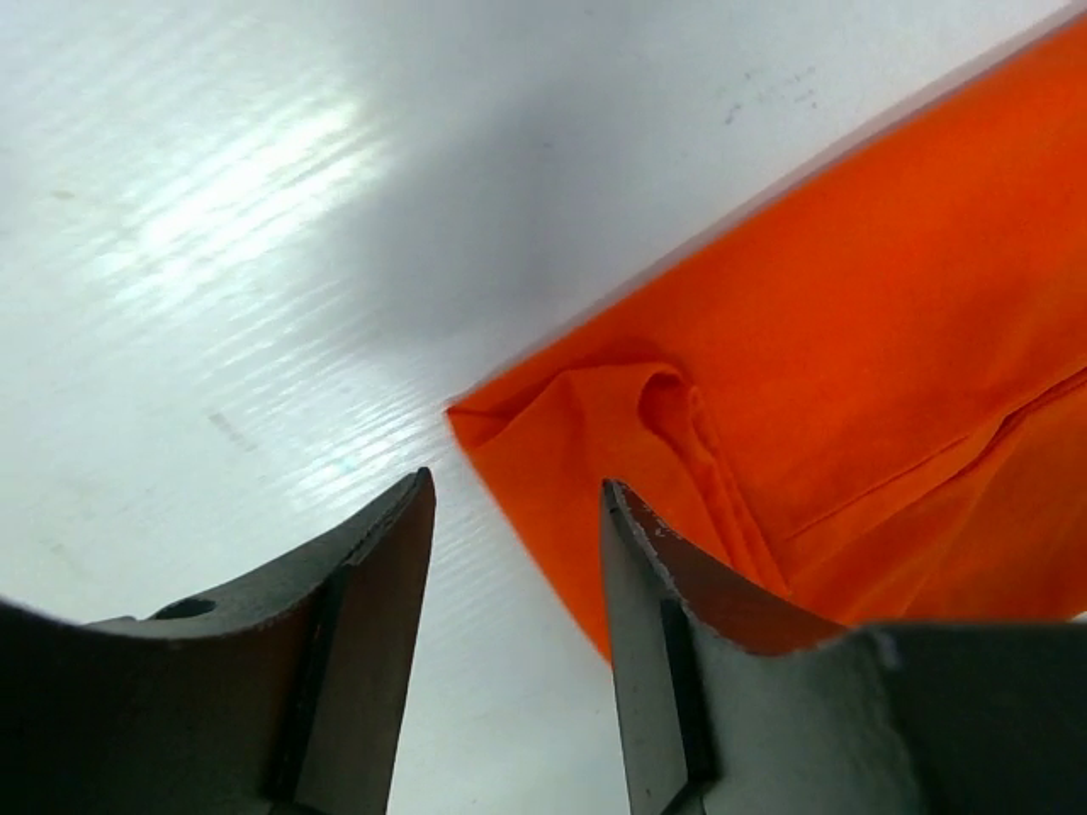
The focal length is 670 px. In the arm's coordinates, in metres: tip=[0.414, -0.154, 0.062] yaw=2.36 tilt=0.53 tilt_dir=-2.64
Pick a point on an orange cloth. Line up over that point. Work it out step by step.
Orange cloth: pixel (843, 398)
Going straight down, the gripper lands at: (495, 417)
Gap right in the picture: about 0.107 m
Gap up in the picture: about 0.001 m
Picture right, in the arm's axes = (cos(yaw), sin(yaw)) = (cos(2.36), sin(2.36)) = (-0.710, 0.704)
Picture up, in the arm's axes = (-sin(yaw), cos(yaw)) = (-0.704, -0.710)
Move = gap right * picture right + gap up * picture up = 0.107 * (-0.710, 0.704) + 0.001 * (-0.704, -0.710) = (-0.077, 0.075) m
Goal = tip + move = (0.414, -0.154) + (-0.077, 0.075) = (0.337, -0.079) m
Length of the move = sqrt((-0.077)^2 + 0.075^2) = 0.107 m
Lined up before moving (within 0.02 m)? 0.107 >= 0.02, so no
